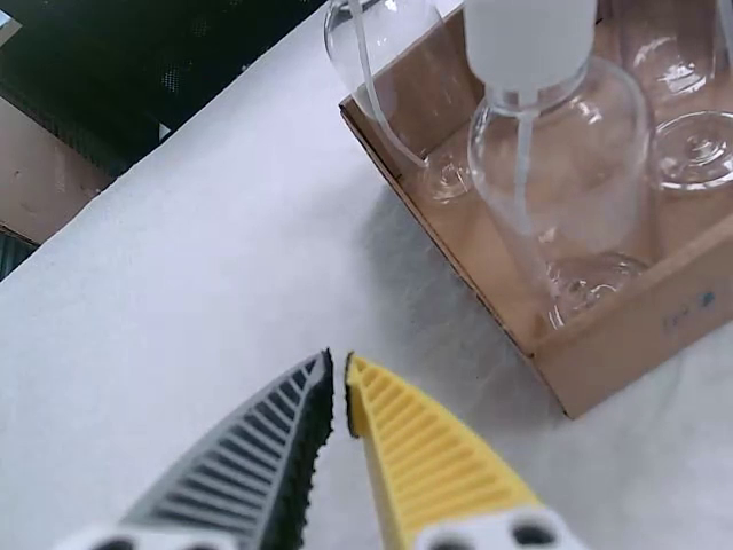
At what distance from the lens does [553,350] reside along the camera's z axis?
0.117 meters

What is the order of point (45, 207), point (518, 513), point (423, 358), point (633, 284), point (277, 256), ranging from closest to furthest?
point (518, 513)
point (633, 284)
point (423, 358)
point (277, 256)
point (45, 207)

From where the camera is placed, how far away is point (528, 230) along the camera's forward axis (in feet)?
0.379

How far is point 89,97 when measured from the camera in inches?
31.56

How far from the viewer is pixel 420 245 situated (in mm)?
208

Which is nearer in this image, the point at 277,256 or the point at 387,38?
the point at 387,38

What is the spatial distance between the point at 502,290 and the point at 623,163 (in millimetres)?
89

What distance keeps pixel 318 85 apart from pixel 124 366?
0.179 meters

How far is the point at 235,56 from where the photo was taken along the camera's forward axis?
50.6 cm

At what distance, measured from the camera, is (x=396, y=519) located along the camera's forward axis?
0.086 m

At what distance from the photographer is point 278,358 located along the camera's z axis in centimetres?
21.5

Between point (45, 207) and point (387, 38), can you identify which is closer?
point (387, 38)

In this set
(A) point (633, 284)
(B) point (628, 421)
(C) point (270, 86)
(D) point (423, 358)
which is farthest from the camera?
(C) point (270, 86)

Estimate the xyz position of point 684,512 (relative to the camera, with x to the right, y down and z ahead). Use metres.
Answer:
(0.085, 0.063, 0.134)

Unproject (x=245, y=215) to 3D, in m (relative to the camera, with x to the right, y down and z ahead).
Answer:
(-0.056, -0.028, 0.267)

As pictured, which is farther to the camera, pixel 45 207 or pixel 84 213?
pixel 45 207

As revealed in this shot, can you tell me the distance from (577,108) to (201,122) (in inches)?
10.84

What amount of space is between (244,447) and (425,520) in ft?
0.120

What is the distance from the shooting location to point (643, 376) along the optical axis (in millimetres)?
151

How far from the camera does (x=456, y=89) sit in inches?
7.73

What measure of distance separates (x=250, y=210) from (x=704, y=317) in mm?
201

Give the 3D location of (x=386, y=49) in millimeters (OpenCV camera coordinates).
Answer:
(10, -71, 169)

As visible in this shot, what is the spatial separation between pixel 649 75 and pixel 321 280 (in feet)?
0.489
